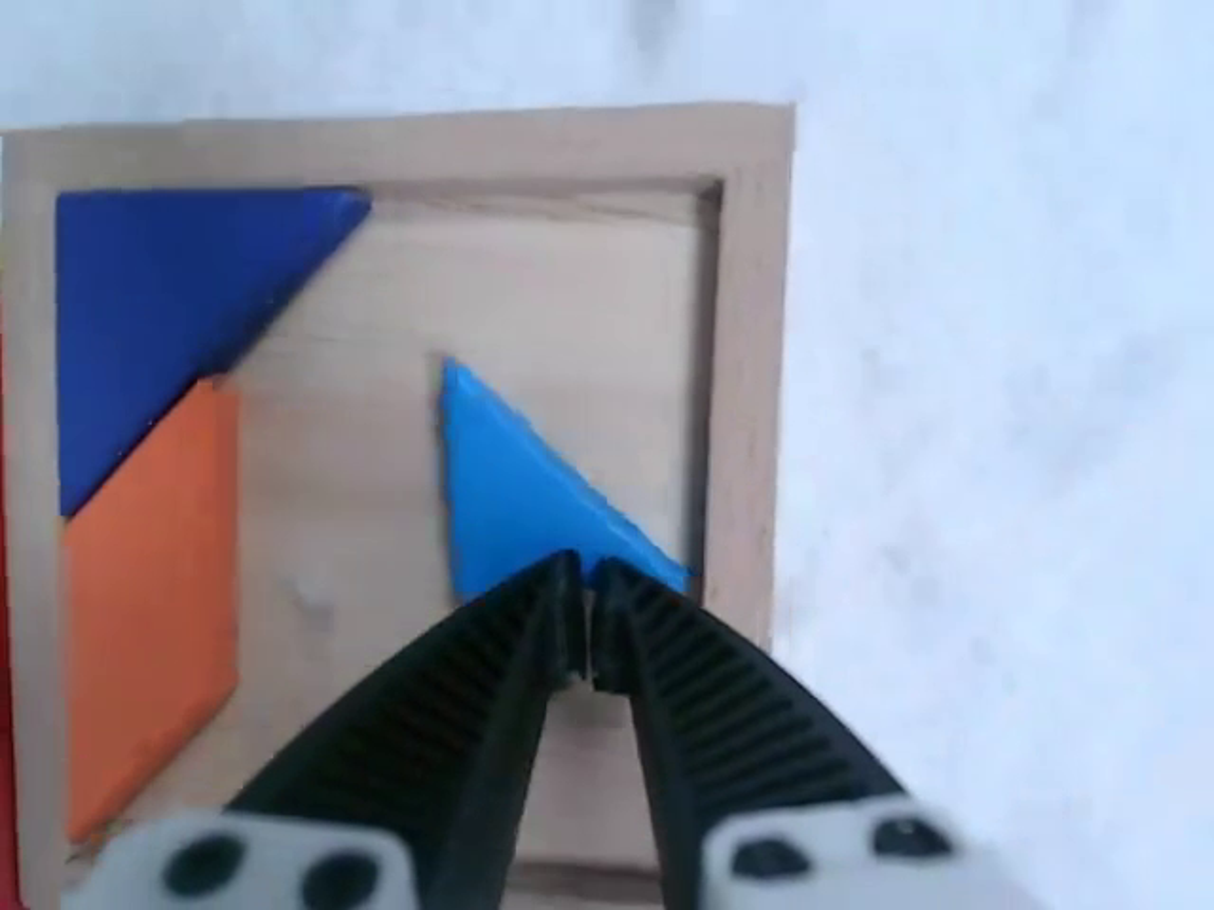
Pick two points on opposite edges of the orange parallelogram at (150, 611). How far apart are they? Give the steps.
Actual span ≈ 2.7 cm
Edge pixels: (67, 611), (238, 611)
Span in the image = 238 - 67 = 171 px
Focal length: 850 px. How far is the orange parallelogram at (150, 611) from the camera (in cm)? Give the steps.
Depth = focal length · actual span / span in the image = 850 · 2.7 / 171 = 13.4 cm
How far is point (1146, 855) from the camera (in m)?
0.128
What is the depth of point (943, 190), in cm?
12.5
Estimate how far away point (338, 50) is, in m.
0.131
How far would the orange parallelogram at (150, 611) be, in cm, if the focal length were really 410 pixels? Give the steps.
Depth = focal length · actual span / span in the image = 410 · 2.7 / 171 = 6.5 cm
